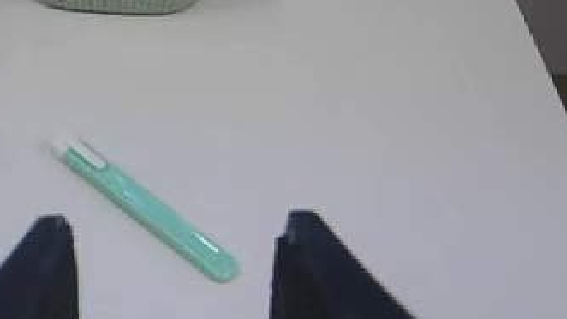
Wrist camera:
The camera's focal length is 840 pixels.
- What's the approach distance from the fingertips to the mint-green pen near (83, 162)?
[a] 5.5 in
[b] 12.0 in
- [b] 12.0 in
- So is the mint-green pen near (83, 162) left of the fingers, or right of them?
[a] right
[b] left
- [b] left
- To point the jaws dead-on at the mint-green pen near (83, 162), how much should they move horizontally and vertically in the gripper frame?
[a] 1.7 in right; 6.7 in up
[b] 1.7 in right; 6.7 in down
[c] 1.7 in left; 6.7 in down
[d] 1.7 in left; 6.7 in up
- [c] 1.7 in left; 6.7 in down
